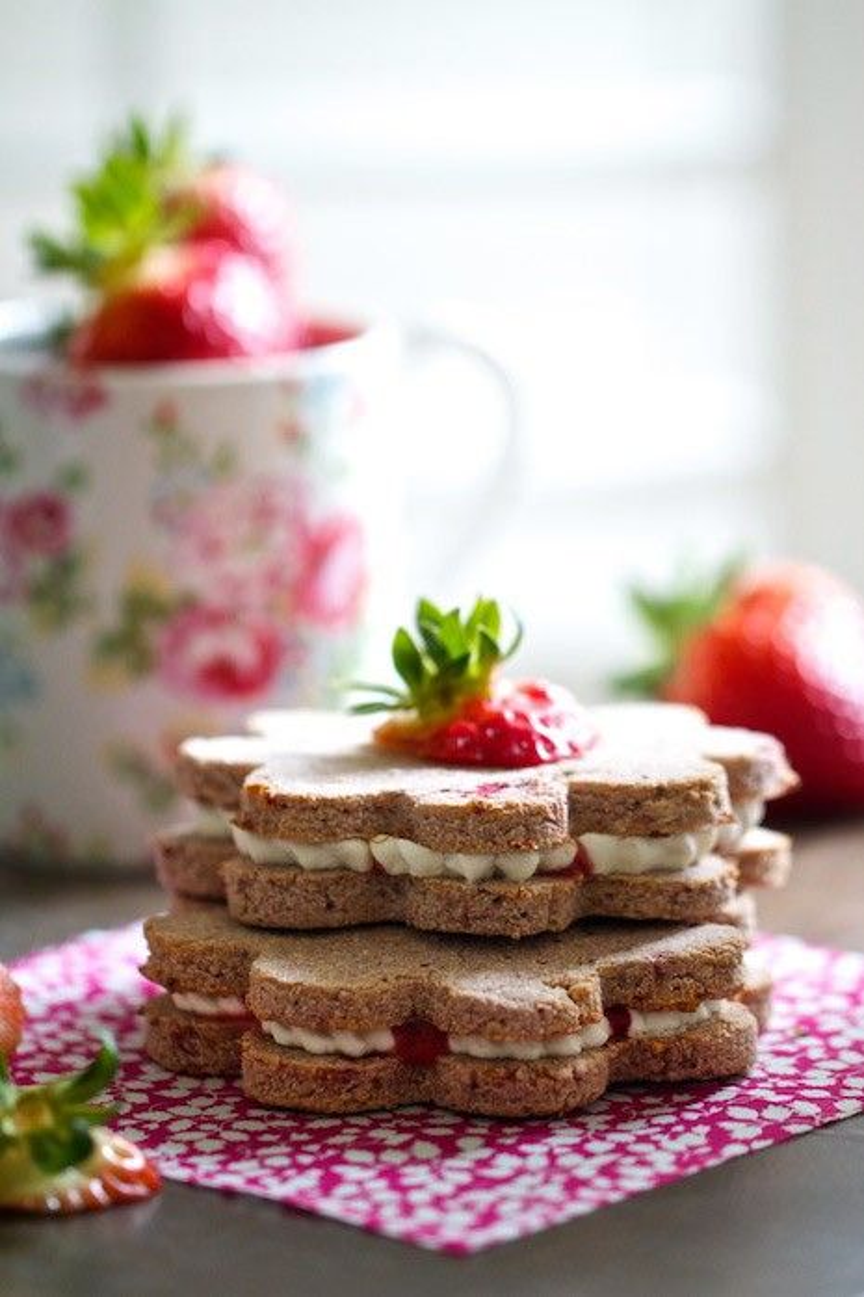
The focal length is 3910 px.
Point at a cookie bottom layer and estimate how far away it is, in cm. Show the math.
Location: (446, 1076)
Edge pixels: (151, 1054), (747, 1065)
Apparent size = sqrt((747 - 151)^2 + (1065 - 1054)^2) = 596 px
True size ≈ 7.4 cm
Depth = focal length * true size / apparent size = 3910 * 7.4 / 596 = 48.5 cm
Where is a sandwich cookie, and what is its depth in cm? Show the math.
Location: (445, 1013)
Edge pixels: (149, 1008), (751, 1019)
Apparent size = sqrt((751 - 149)^2 + (1019 - 1008)^2) = 602 px
True size ≈ 7.4 cm
Depth = focal length * true size / apparent size = 3910 * 7.4 / 602 = 48.1 cm
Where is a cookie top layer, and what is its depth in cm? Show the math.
Location: (484, 805)
Edge pixels: (183, 788), (790, 777)
Apparent size = sqrt((790 - 183)^2 + (788 - 777)^2) = 607 px
True size ≈ 7.7 cm
Depth = focal length * true size / apparent size = 3910 * 7.7 / 607 = 49.6 cm
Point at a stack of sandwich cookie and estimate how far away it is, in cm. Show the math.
Location: (476, 890)
Edge pixels: (147, 930), (788, 863)
Apparent size = sqrt((788 - 147)^2 + (930 - 863)^2) = 644 px
True size ≈ 8.1 cm
Depth = focal length * true size / apparent size = 3910 * 8.1 / 644 = 49.2 cm
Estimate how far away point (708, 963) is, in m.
0.49
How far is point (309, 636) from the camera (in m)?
0.61
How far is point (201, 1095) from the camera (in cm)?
49.3
